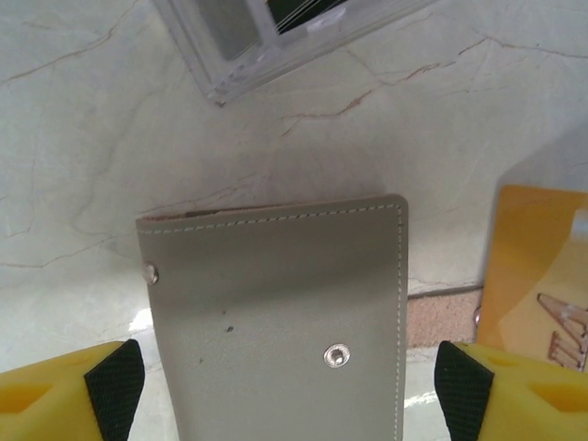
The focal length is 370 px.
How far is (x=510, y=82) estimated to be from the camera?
12.0 centimetres

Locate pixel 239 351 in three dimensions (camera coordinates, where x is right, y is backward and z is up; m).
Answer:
(-0.018, -0.120, -0.043)

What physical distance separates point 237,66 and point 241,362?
0.305 ft

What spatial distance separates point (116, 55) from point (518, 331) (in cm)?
16.0

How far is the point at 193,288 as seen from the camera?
0.111 meters

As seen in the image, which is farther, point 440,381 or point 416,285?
point 416,285

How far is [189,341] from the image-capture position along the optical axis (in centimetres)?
11.6

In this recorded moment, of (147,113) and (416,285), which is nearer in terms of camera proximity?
(147,113)

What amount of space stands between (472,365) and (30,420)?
0.264ft

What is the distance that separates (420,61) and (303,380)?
111 millimetres

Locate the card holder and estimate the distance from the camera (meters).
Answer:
(282, 305), 0.117 meters

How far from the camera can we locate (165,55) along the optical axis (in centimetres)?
10.4

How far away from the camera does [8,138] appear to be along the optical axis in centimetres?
10.4

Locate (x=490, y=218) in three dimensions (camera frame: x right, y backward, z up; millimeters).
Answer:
(70, -133, 1)

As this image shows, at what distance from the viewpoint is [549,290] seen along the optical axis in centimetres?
12.4

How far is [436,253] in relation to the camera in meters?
0.134

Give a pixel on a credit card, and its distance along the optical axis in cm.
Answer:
(541, 277), 12.5 cm

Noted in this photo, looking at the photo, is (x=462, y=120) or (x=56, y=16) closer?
(x=56, y=16)

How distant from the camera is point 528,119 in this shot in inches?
4.91
